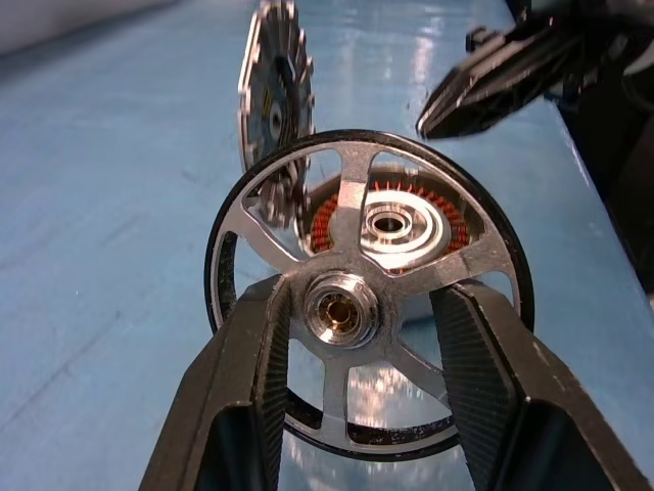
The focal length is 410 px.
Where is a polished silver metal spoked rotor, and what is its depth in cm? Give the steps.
Pixel: (348, 297)
Edge pixels: (279, 158), (445, 405)
Size in pixels = sqrt((445 - 279)**2 + (405 - 158)**2) = 298 px
Actual size ~ 7.3 cm
Distance from the camera = focal length * actual size / size in pixels = 410 * 7.3 / 298 = 10.0 cm
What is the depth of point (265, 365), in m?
0.067
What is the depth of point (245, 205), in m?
0.101
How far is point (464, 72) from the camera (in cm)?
16.4
